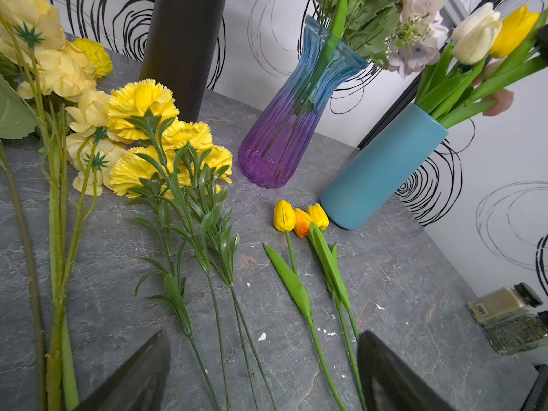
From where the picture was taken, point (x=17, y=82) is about 0.221 meters away.
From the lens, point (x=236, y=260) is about 0.282 meters away.
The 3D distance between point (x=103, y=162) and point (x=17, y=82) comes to 0.106 meters.
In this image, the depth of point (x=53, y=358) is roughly 0.147 meters.
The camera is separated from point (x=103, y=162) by 0.239 meters.
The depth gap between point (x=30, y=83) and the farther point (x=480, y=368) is 0.202 meters.
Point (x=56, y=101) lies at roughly 0.235 meters from the camera.
